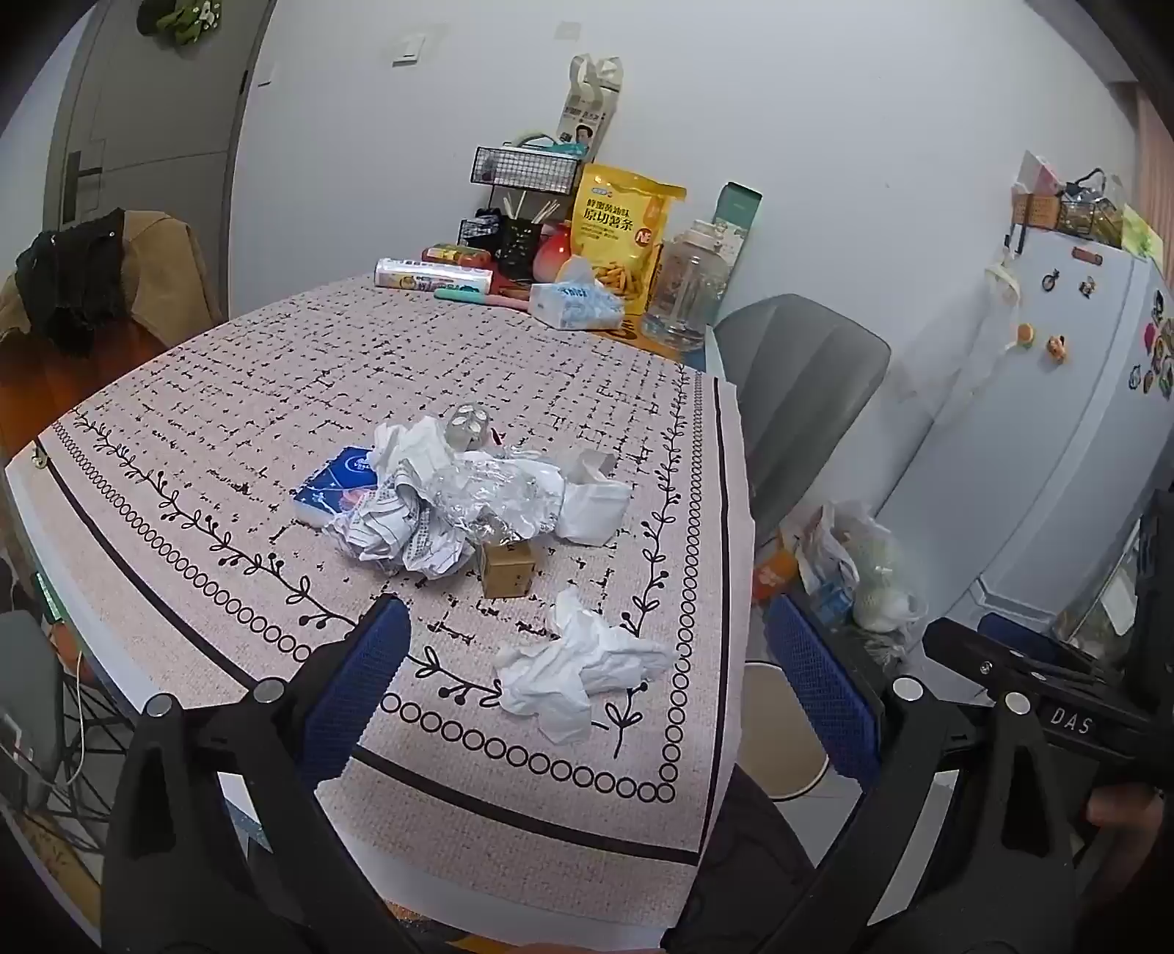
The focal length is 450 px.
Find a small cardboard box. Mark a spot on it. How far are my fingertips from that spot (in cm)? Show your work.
Where the fingertips would meet: at (585, 588), depth: about 13.1 cm
Small cardboard box: at (507, 569), depth: about 24.0 cm
Forward = object depth - fingertip depth = 24.0 - 13.1 = 10.9 cm
Right of the fingertips: about -4.3 cm
Down from the fingertips: about 1.9 cm
Distance = sqrt(forward^2 + right^2 + down^2) = sqrt(10.9^2 + (-4.3)^2 + 1.9^2) = 11.9 cm
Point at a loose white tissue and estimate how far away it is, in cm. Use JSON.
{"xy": [580, 672], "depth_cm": 18.5}
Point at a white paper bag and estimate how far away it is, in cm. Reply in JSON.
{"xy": [596, 503], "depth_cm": 29.7}
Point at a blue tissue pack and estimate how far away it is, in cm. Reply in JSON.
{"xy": [334, 489], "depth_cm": 25.8}
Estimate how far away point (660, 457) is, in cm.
43.5
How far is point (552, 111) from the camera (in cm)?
89.1
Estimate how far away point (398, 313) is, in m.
0.580
